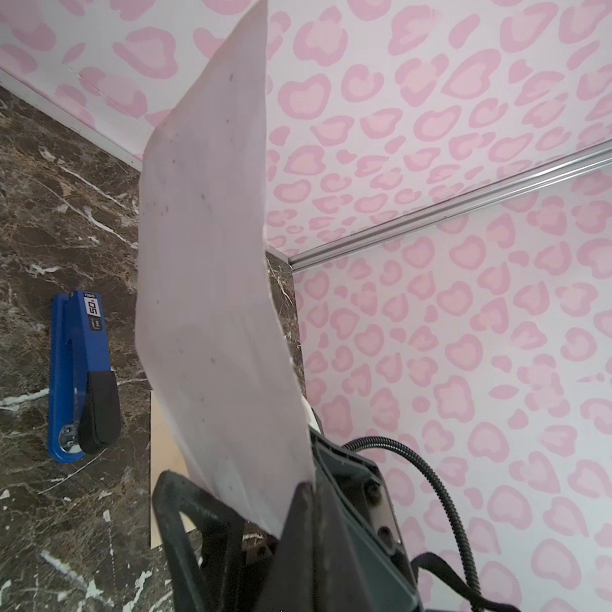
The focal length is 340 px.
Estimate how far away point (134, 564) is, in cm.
35.9
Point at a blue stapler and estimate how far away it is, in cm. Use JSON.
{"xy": [84, 400], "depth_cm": 30.7}
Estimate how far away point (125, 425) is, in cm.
38.5
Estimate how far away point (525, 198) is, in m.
0.715
